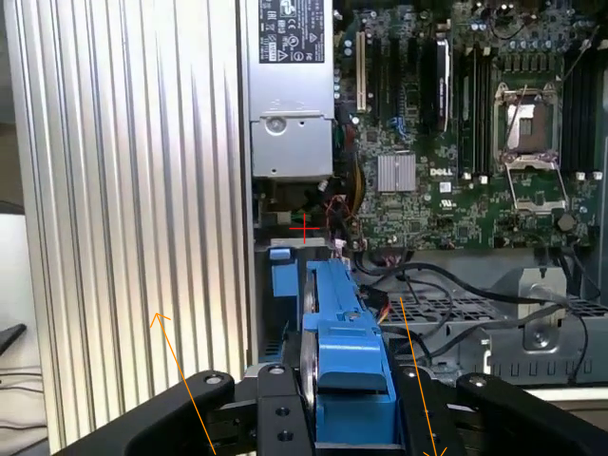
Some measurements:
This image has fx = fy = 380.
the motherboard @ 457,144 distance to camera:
44.2 centimetres
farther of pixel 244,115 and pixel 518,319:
Pixel 518,319
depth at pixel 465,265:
46.5 centimetres
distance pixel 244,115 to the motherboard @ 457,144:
27.3 centimetres
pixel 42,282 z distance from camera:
30.9 centimetres
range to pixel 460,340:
37.3 centimetres
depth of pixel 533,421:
8.8 centimetres
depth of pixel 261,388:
9.7 centimetres
